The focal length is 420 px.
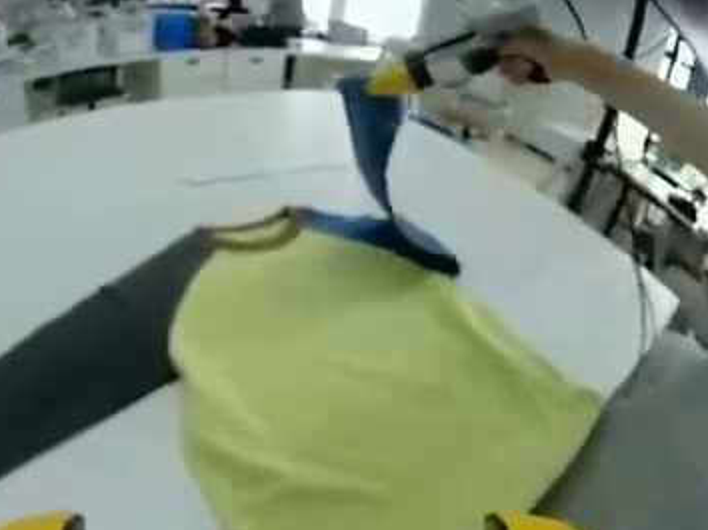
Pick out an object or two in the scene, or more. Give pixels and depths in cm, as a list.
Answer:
- blue sleeve [381,163]: 41.9 cm
- shirt [367,411]: 32.0 cm
- dark grey sleeve [15,401]: 24.2 cm

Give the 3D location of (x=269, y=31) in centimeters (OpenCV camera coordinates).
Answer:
(-48.4, -158.0, 248.3)

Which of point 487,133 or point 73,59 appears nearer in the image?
point 73,59

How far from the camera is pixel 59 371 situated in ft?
0.92

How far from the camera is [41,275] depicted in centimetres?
37.1

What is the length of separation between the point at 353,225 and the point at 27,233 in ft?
1.43

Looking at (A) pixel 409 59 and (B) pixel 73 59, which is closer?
(A) pixel 409 59

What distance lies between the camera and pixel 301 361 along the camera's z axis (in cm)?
35.0

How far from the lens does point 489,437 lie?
32.2cm

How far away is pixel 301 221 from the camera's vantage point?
1.782ft

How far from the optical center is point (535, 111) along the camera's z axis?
448.4 cm

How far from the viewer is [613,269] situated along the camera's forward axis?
685 mm

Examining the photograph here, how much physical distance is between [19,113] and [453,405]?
2442 mm

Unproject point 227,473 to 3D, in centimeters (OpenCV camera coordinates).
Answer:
(-8.1, 13.6, 24.6)

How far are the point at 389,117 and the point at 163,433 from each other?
346 mm

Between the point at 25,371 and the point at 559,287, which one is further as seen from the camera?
the point at 559,287

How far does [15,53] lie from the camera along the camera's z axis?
323.7 cm

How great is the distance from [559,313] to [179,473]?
1.571ft
